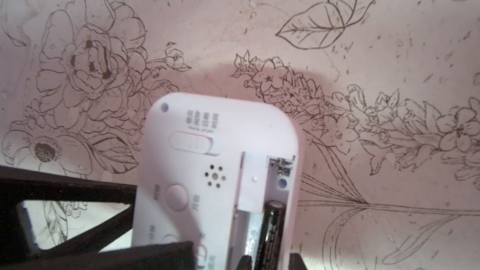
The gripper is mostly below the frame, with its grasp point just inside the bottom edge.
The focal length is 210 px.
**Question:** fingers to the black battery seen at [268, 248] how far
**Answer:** 9 mm

